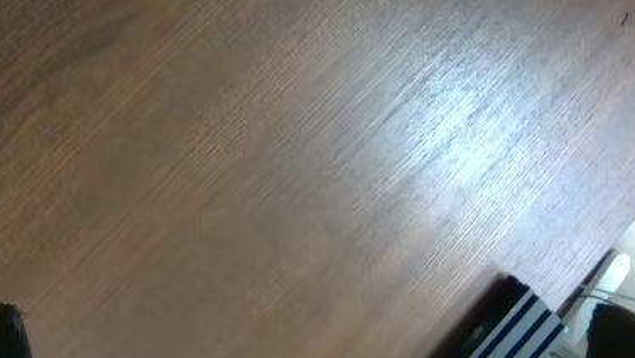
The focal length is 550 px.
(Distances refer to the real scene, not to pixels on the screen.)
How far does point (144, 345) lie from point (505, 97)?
0.29 meters

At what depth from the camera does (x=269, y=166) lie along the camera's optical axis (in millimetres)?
341

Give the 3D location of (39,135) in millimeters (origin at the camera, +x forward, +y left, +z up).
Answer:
(287, 150, 23)

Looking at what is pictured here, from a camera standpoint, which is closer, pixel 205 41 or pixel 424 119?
pixel 205 41

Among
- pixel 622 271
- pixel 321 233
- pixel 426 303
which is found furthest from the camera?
pixel 622 271

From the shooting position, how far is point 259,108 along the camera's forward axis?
1.077 feet

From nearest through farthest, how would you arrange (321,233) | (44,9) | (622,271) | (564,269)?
(44,9) → (321,233) → (564,269) → (622,271)

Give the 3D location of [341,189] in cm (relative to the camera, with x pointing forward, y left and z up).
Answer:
(36.4, -1.6, -0.7)

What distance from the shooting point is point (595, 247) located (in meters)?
0.47

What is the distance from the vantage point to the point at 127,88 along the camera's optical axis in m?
0.30

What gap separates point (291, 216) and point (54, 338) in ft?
0.52

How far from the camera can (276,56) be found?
32.3cm

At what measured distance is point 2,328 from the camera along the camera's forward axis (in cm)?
8.7

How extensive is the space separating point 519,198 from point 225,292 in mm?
229

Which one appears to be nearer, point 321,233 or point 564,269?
point 321,233

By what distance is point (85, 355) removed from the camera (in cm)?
33.1

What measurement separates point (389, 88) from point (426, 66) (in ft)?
0.10

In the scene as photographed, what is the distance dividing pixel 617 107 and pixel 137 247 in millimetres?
371

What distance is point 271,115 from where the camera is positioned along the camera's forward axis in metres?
0.33

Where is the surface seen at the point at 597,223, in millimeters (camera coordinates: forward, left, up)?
(459, -228, -36)

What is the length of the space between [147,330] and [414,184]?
0.651 feet

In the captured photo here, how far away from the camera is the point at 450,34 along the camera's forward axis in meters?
0.36

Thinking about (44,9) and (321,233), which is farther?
(321,233)
